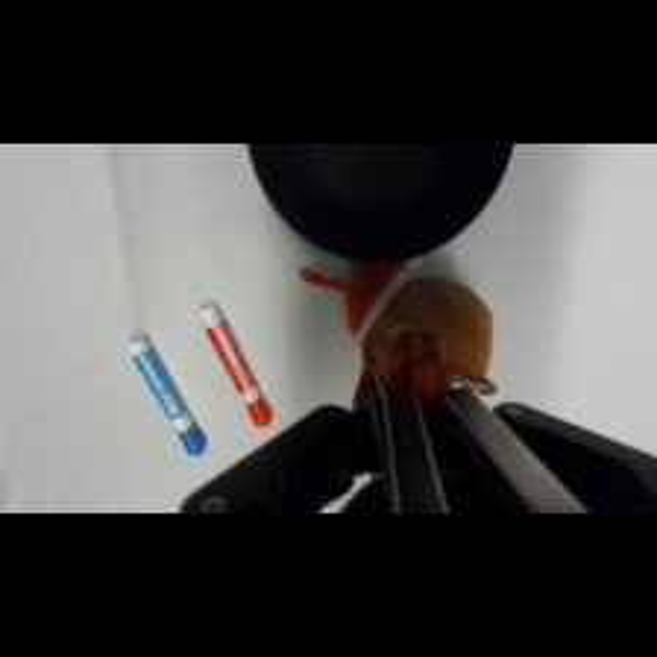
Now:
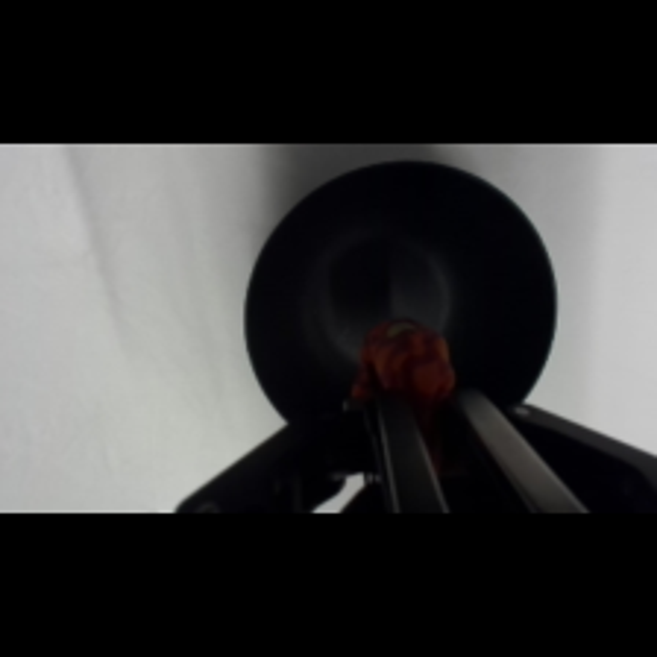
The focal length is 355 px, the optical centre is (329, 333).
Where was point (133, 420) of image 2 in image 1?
[135, 236]
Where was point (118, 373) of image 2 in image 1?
[127, 188]
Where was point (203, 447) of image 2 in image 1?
[196, 270]
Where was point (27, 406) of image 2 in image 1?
[42, 210]
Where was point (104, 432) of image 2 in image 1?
[107, 245]
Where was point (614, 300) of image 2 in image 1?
[576, 167]
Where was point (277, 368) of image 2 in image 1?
[269, 168]
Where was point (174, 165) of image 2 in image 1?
out of view
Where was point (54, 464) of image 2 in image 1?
[59, 272]
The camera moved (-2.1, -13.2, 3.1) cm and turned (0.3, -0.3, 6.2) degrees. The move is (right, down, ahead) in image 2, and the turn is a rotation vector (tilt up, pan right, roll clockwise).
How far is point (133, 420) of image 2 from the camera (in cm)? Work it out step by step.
In image 1: (135, 236)
Lens distortion: small
With the camera's turn undone = (135, 236) rotated by (-0.3, 0.3, -6.2) degrees = (128, 260)
Shift in y = 260 - 420 = -160 px
Pixels from centre = 260 - 333 = -73 px
Depth = (focal length × move down - pixels from centre × move ahead) / shift = (355 × (-13.2) - (-73) × 3.1) / (-160) = (-4686 - (-226.3)) / (-160) = -4459.7 / (-160) = 27.9 cm
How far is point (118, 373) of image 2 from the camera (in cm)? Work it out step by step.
In image 1: (127, 188)
Lens distortion: small
With the camera's turn undone = (127, 188) rotated by (-0.3, 0.3, -6.2) degrees = (116, 213)
Shift in y = 213 - 373 = -160 px
Pixels from centre = 213 - 333 = -120 px
Depth = (focal length × move down - pixels from centre × move ahead) / shift = (355 × (-13.2) - (-120) × 3.1) / (-160) = (-4686 - (-372)) / (-160) = -4314 / (-160) = 27.0 cm
